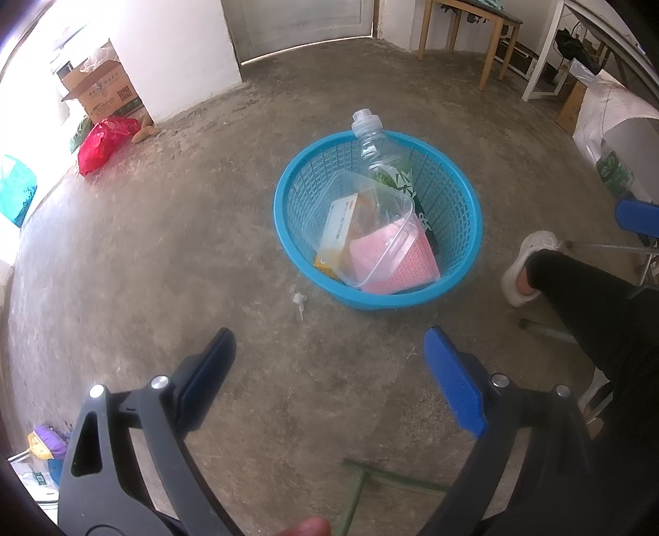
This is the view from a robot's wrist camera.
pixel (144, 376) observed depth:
397 mm.
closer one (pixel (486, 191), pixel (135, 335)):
Pixel (135, 335).
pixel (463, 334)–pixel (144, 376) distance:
667 mm.
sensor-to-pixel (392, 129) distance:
642 mm.
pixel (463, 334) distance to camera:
422 mm.
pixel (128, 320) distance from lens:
445 mm.
